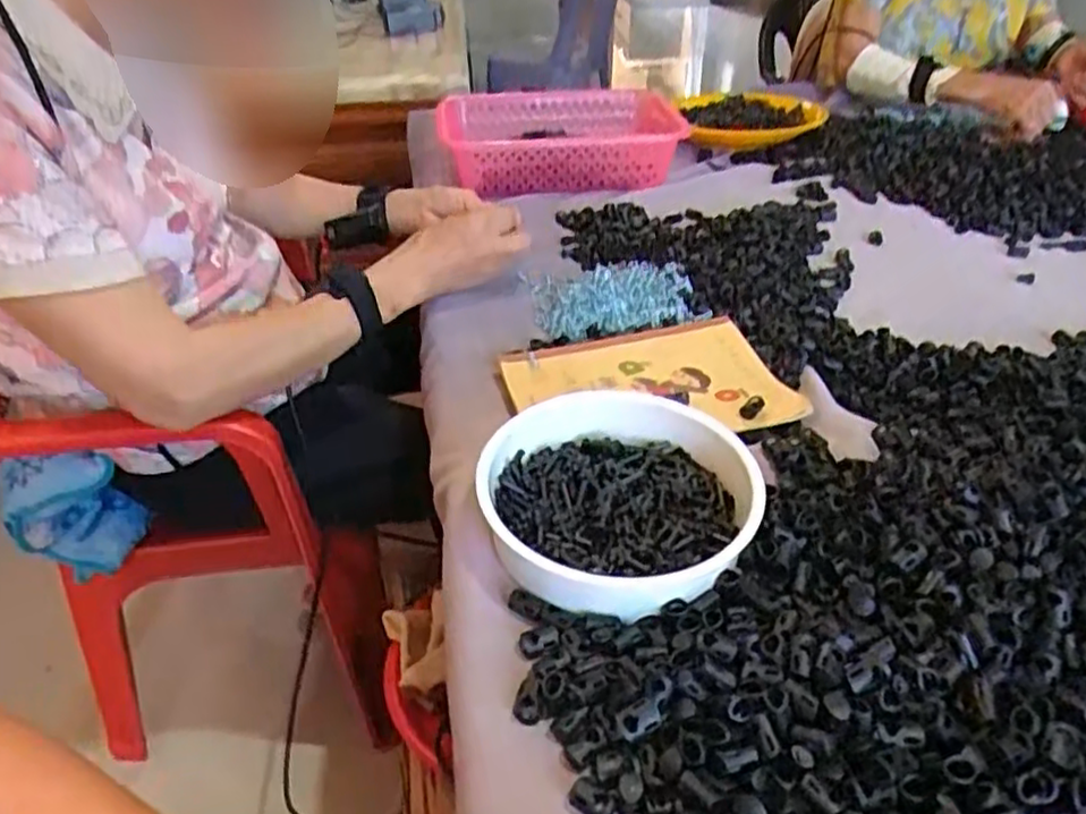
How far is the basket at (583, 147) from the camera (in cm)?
102.1
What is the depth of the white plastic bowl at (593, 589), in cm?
46.0
